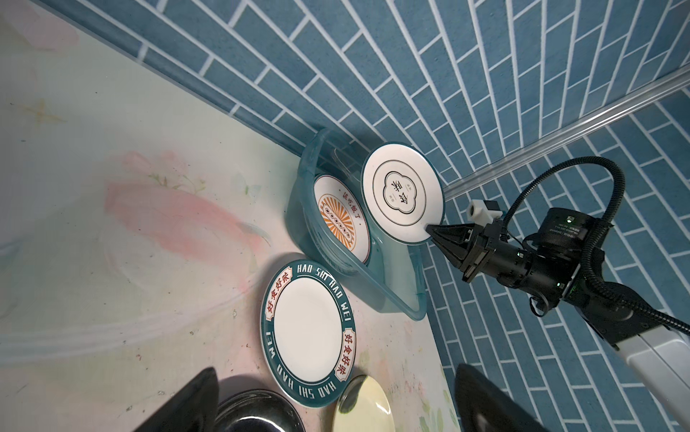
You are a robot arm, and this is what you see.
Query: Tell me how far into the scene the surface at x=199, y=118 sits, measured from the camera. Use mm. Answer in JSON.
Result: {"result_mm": 332}
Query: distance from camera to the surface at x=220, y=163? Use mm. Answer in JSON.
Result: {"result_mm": 333}
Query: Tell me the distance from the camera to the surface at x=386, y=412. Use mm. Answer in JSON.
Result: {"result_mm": 399}
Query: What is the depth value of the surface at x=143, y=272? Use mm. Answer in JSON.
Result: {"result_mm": 225}
